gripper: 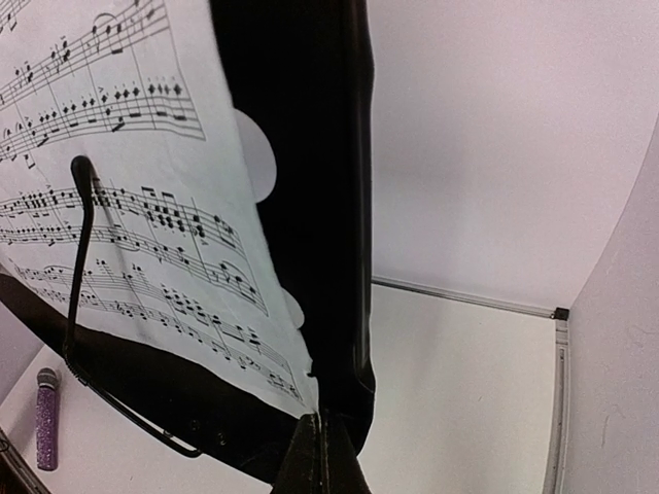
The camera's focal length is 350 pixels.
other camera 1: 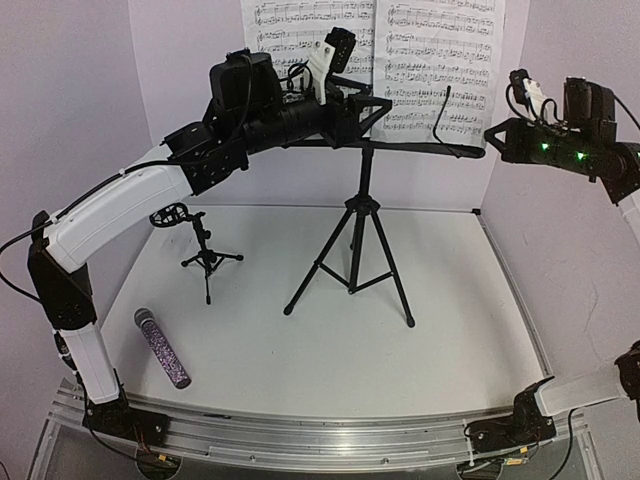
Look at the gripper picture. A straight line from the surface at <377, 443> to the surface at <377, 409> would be 6.0 centimetres long.
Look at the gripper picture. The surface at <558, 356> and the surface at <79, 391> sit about 97.6 centimetres from each other.
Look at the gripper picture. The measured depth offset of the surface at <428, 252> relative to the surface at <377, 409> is 11.7 centimetres.
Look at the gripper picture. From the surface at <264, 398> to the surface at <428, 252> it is 58.0 centimetres.
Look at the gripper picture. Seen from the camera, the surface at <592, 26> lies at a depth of 29.1 centimetres.
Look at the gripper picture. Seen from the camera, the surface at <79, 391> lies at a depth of 59.5 centimetres.
